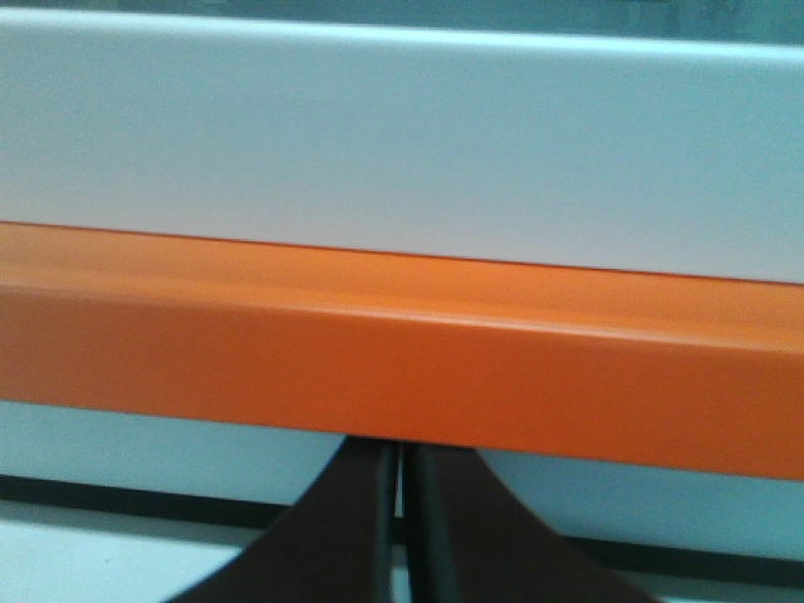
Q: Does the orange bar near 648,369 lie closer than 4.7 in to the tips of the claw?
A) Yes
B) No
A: A) Yes
